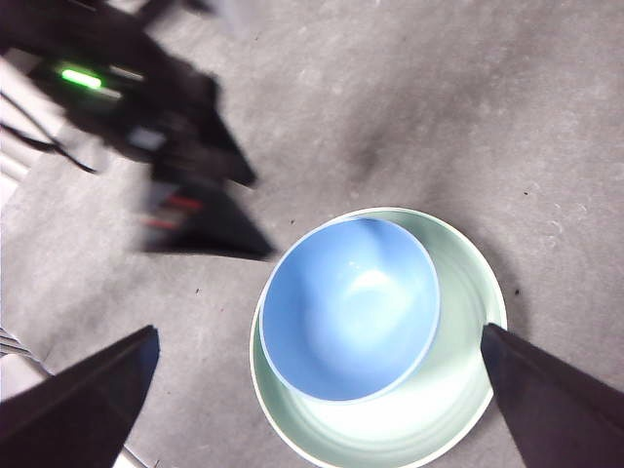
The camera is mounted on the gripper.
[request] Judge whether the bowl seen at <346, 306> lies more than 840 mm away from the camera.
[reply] no
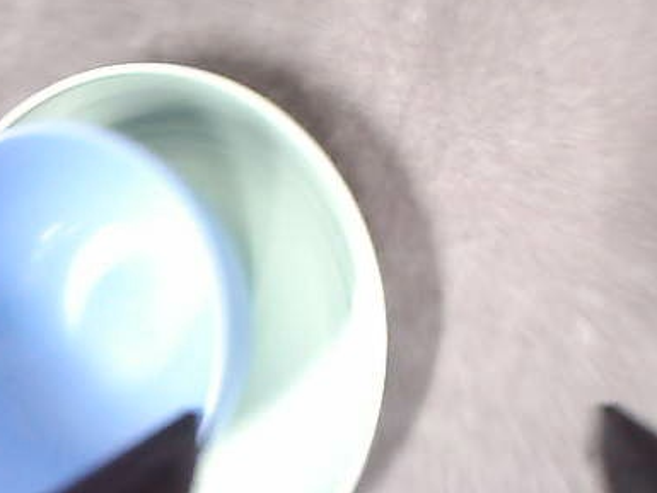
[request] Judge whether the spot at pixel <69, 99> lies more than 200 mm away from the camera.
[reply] yes
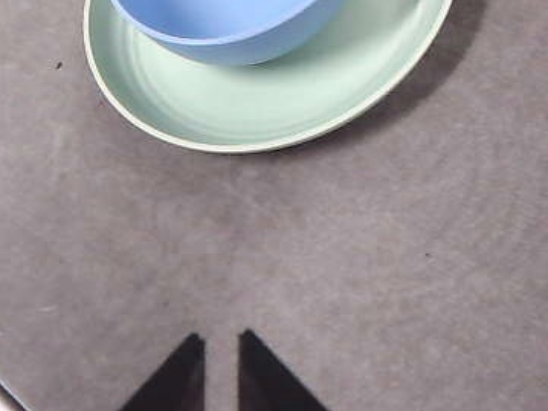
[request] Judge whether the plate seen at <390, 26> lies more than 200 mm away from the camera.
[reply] yes
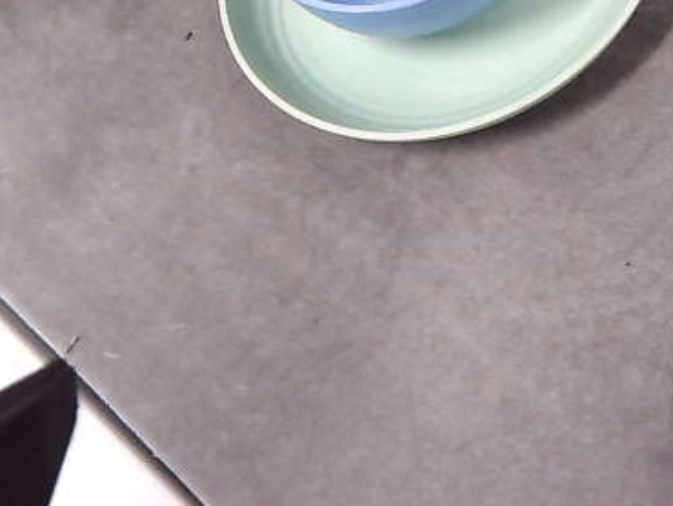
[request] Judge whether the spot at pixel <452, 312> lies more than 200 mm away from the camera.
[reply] yes
